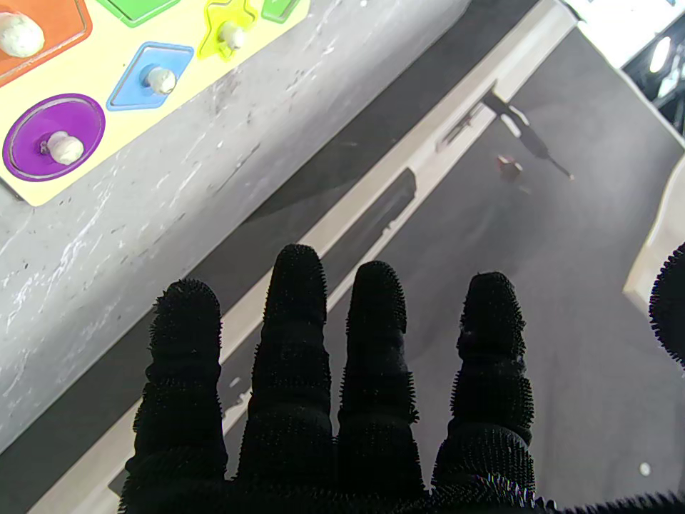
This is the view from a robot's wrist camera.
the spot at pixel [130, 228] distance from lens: 31.6 centimeters
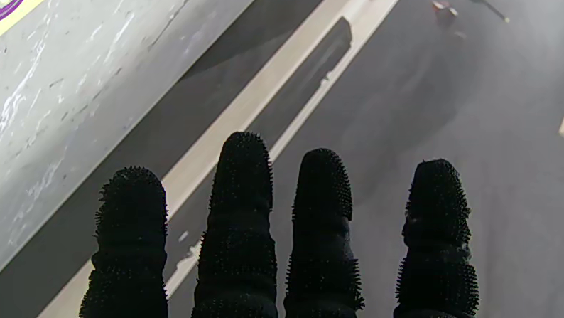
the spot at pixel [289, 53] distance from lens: 60.9 centimeters
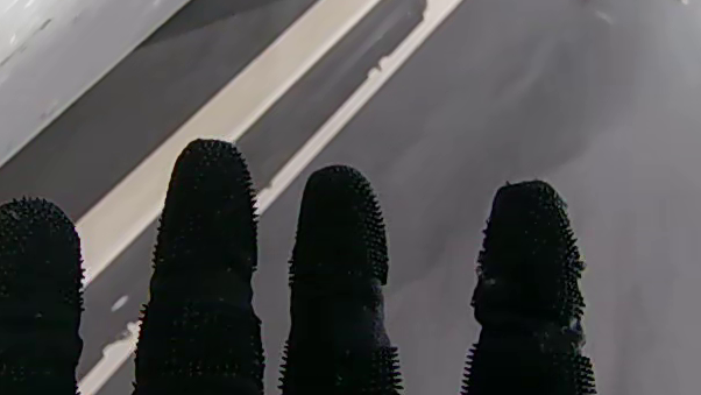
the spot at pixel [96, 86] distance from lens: 50.3 centimeters
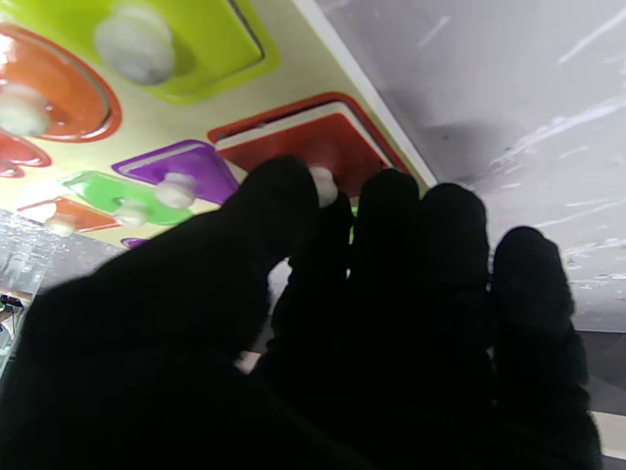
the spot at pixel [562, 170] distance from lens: 10.5 centimeters
